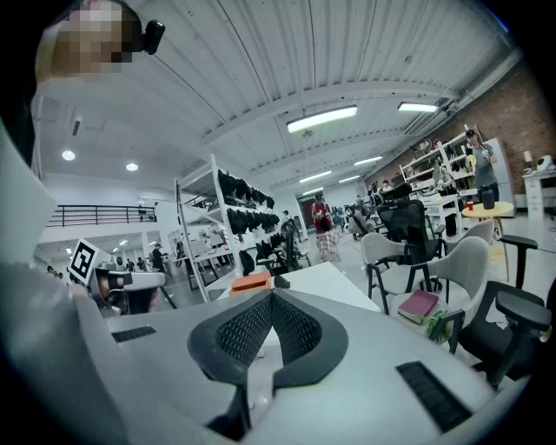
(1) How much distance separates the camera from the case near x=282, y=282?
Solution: Roughly 0.73 meters.
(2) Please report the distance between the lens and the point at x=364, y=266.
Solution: Approximately 2.04 meters.
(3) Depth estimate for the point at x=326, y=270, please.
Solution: Maybe 0.81 meters.
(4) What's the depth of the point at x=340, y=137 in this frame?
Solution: Roughly 3.04 meters from the viewpoint.
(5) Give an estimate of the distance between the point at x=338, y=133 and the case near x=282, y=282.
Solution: About 3.72 meters, straight-line.
